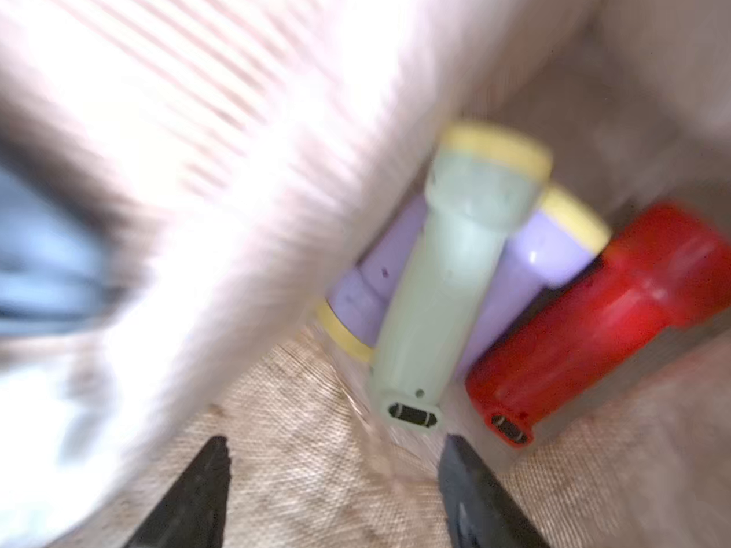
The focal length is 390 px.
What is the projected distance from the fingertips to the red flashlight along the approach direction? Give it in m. Approximately 0.073 metres.
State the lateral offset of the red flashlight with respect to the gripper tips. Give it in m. Roughly 0.133 metres to the right for the red flashlight.
